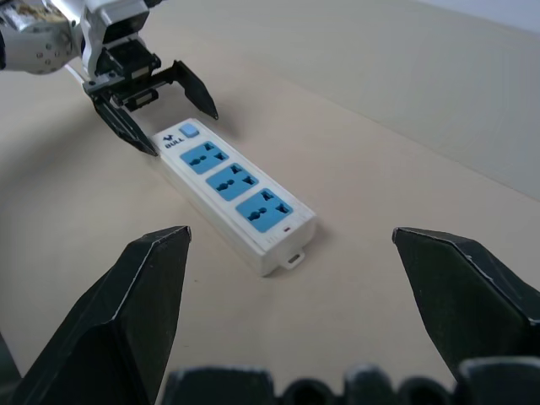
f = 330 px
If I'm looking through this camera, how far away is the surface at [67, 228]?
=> 11.6 inches
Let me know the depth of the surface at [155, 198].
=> 12.4 inches
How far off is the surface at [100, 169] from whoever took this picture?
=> 13.6 inches
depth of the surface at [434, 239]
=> 3.2 inches
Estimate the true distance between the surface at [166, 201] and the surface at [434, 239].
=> 10.6 inches
